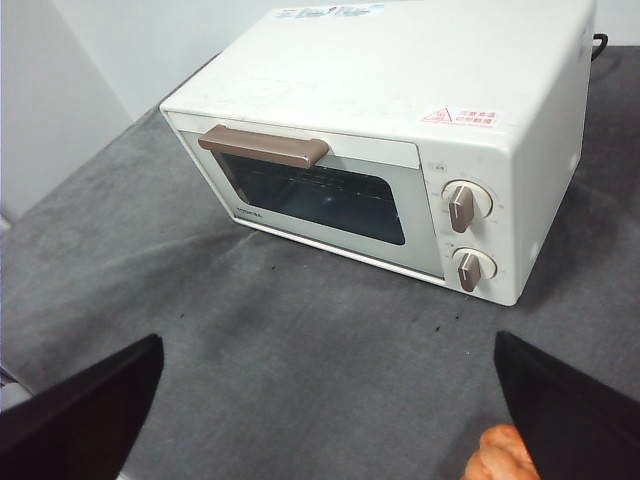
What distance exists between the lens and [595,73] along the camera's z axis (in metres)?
0.613

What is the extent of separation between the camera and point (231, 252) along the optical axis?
23.55 inches

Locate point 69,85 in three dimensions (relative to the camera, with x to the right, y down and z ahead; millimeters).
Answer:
(-794, -470, 1391)

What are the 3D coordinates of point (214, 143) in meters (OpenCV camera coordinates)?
(-0.105, -0.088, 0.416)

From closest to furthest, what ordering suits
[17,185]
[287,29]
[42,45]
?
[287,29], [42,45], [17,185]

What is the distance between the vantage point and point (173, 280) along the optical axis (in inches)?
23.51

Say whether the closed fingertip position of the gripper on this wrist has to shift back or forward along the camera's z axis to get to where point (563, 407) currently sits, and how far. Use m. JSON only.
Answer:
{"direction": "back", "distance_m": 0.033}

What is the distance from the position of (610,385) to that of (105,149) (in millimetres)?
928

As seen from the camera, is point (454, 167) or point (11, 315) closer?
point (454, 167)

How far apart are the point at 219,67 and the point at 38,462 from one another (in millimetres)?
472

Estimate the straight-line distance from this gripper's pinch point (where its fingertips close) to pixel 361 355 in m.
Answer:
0.330

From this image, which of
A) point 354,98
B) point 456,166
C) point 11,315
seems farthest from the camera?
point 11,315

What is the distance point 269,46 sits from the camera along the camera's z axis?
0.484 m

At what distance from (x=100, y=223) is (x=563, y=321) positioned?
67.9 centimetres

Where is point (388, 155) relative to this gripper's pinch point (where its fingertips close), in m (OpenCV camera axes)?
(0.044, -0.091, 0.212)

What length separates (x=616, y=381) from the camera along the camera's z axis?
357 mm

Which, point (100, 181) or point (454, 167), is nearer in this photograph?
point (454, 167)

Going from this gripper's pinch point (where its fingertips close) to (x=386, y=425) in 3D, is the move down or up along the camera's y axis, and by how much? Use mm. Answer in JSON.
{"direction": "down", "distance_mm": 131}

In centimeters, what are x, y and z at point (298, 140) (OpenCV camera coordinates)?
(-2.5, -8.2, 37.7)

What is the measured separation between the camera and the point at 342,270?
52.0cm

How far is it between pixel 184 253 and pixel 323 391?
30.6 centimetres

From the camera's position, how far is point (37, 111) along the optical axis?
4.445ft

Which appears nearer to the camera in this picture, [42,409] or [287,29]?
[42,409]

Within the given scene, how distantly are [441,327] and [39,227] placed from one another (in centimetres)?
71.7

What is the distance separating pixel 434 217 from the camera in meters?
0.357

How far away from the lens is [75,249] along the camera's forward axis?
0.713 m

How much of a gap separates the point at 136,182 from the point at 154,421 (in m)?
0.467
